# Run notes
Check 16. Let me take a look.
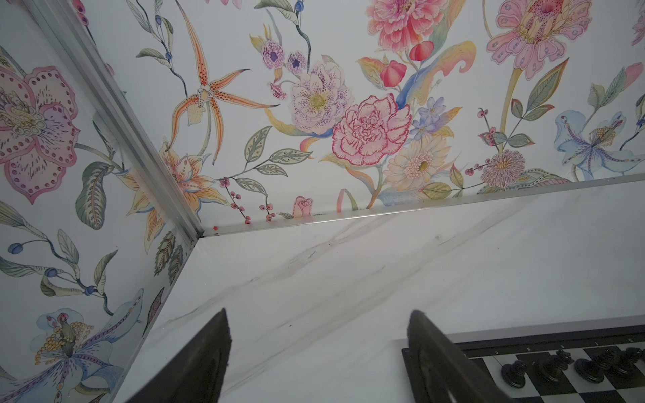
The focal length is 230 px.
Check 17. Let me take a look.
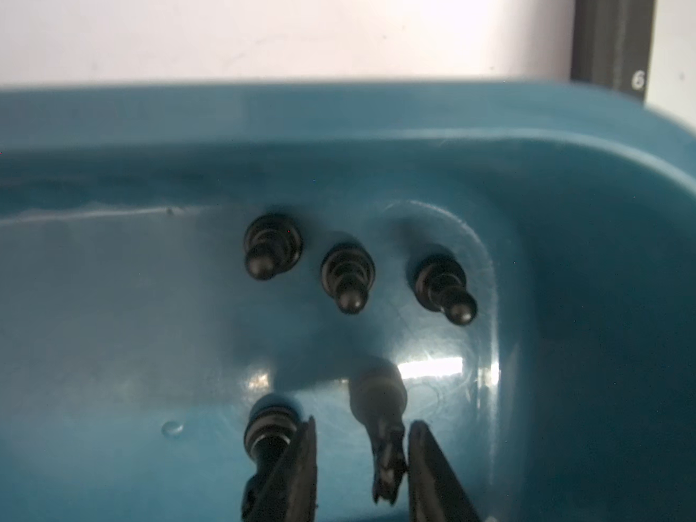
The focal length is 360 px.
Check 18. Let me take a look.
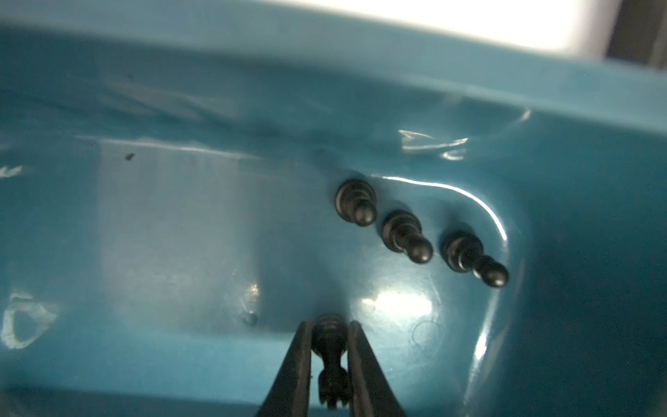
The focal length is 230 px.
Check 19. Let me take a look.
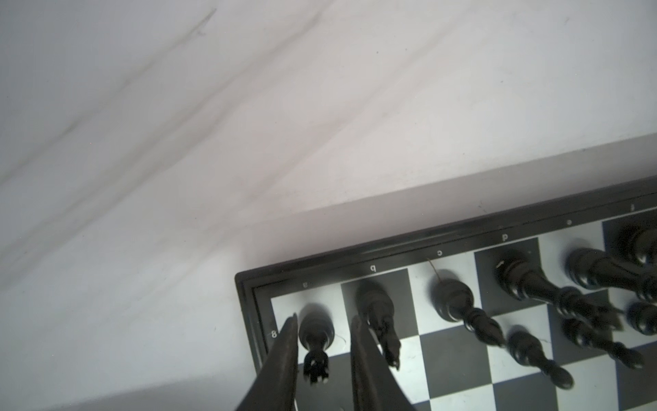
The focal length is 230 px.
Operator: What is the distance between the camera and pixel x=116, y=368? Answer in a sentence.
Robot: As far as I can tell, pixel x=116, y=368 is 13.7 cm from the camera.
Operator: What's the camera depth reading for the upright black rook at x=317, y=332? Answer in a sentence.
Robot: Relative to the camera, the upright black rook at x=317, y=332 sits at a depth of 11.0 cm.
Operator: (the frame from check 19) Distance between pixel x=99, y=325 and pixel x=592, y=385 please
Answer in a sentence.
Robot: Pixel x=99, y=325 and pixel x=592, y=385 are 28.4 cm apart.
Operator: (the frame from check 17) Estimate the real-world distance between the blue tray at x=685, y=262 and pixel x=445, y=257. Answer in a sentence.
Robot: The distance separating the blue tray at x=685, y=262 and pixel x=445, y=257 is roughly 5.6 cm.
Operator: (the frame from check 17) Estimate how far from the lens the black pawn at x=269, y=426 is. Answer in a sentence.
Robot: Along the camera's viewing axis, the black pawn at x=269, y=426 is 11.1 cm out.
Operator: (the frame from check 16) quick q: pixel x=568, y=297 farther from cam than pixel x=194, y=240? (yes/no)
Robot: No
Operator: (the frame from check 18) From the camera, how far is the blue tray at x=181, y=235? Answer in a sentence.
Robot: The blue tray at x=181, y=235 lies at roughly 9.2 cm from the camera.
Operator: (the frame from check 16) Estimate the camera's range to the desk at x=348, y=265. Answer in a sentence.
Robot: The desk at x=348, y=265 appears at a camera distance of 40.7 cm.
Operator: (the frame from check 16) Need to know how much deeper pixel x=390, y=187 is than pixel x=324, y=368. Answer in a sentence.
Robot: Depth-wise, pixel x=390, y=187 exceeds pixel x=324, y=368 by 22.6 cm.
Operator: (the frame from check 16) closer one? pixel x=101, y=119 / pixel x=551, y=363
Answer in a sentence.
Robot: Between pixel x=551, y=363 and pixel x=101, y=119, the nearer to the camera turns out to be pixel x=551, y=363.
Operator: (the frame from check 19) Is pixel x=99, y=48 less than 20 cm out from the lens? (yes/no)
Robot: Yes
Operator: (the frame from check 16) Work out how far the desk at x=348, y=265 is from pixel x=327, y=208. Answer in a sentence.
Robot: From the desk at x=348, y=265 to pixel x=327, y=208 it is 16.8 cm.
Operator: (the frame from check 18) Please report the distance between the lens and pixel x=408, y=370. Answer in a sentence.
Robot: The scene depth at pixel x=408, y=370 is 10.6 cm.
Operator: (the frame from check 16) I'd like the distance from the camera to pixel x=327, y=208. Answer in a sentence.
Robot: The photo places pixel x=327, y=208 at a depth of 54.6 cm.
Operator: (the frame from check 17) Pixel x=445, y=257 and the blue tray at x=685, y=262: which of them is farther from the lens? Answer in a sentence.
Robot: As for pixel x=445, y=257 and the blue tray at x=685, y=262, the farther away is pixel x=445, y=257.
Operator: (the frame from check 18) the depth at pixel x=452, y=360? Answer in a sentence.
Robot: Pixel x=452, y=360 has a depth from the camera of 10.5 cm.
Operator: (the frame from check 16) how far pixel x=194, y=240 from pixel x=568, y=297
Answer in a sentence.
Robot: The distance from pixel x=194, y=240 to pixel x=568, y=297 is 69.5 cm.
